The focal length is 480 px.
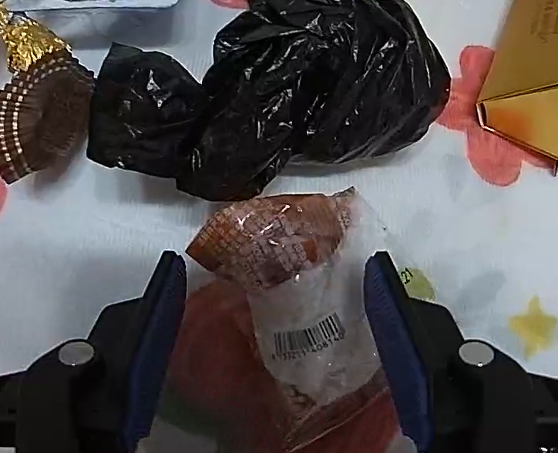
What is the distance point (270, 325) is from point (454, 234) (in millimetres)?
75

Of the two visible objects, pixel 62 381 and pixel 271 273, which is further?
pixel 271 273

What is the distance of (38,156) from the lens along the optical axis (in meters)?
0.129

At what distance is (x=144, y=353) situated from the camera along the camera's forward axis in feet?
0.289

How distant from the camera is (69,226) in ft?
0.477

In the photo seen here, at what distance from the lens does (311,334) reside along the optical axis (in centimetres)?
12.0

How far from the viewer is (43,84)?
0.416 ft

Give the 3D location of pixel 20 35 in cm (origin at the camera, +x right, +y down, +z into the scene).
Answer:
(-8.9, -6.2, 13.4)

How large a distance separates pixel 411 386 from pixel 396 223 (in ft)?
0.266

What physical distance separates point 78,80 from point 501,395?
0.145 metres

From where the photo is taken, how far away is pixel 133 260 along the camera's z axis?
0.473 ft

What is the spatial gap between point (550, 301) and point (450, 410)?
102 mm

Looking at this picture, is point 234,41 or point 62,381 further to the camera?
point 234,41

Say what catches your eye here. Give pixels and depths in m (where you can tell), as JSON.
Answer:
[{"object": "black bag", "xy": [298, 82], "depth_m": 0.125}, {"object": "clear orange wrapper", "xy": [298, 306]}]

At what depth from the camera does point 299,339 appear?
0.395 feet

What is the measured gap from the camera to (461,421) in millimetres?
73

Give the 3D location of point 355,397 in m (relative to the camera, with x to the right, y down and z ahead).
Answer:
(0.022, 0.050, 0.129)
